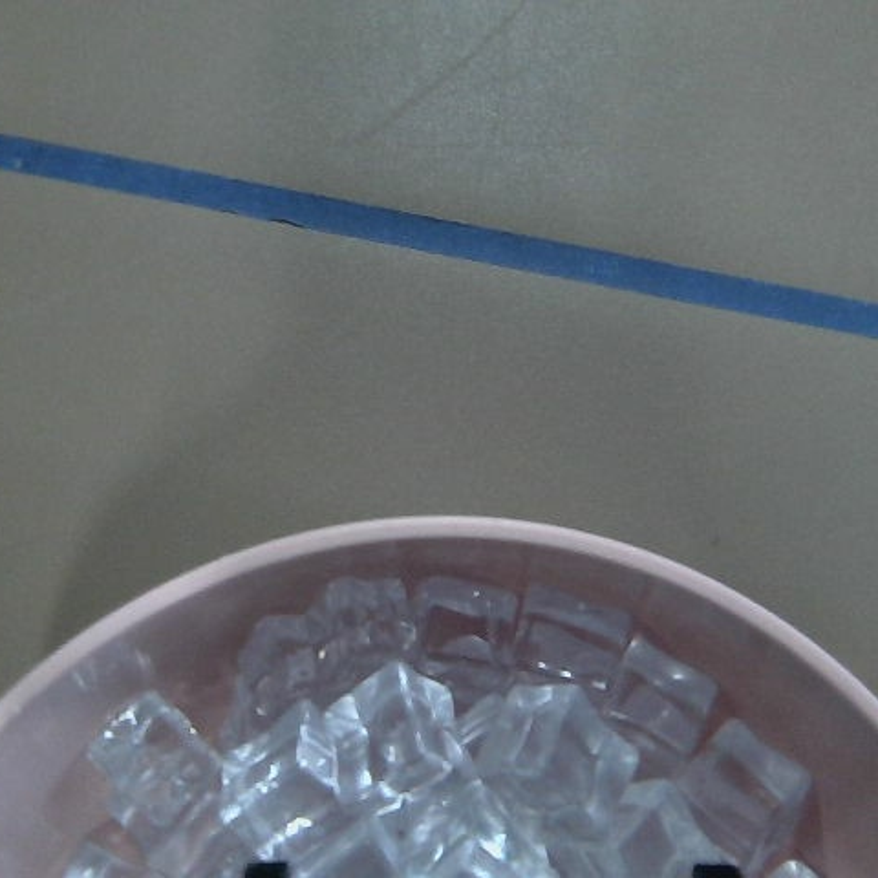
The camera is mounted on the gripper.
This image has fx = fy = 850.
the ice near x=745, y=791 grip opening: 2.6 cm
